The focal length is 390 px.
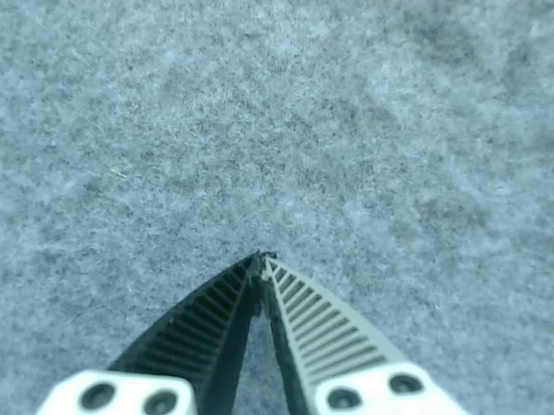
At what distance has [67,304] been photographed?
13.6 cm

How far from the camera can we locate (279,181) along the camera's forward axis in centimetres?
13.7

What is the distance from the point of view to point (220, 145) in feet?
0.46

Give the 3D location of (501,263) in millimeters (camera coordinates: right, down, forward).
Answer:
(75, 19, 131)

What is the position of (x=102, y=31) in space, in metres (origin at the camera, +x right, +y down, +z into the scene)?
(-0.065, -0.065, 0.145)

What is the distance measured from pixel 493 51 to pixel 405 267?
8.2 centimetres

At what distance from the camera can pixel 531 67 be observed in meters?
0.14

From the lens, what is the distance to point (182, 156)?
139 mm

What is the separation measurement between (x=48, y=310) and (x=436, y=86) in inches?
6.14

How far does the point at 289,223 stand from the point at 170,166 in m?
0.05

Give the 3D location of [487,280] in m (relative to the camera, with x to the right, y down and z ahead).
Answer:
(0.070, 0.025, 0.130)

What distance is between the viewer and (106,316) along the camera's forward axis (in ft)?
0.44

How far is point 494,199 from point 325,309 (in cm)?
7.5

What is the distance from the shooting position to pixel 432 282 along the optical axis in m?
0.13

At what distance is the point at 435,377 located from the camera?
128 millimetres

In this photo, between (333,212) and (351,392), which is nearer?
(351,392)

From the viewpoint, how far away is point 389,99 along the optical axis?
0.14 m

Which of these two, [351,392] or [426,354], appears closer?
[351,392]

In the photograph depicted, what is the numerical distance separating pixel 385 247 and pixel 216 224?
0.193 ft

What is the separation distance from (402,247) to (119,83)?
0.12 meters
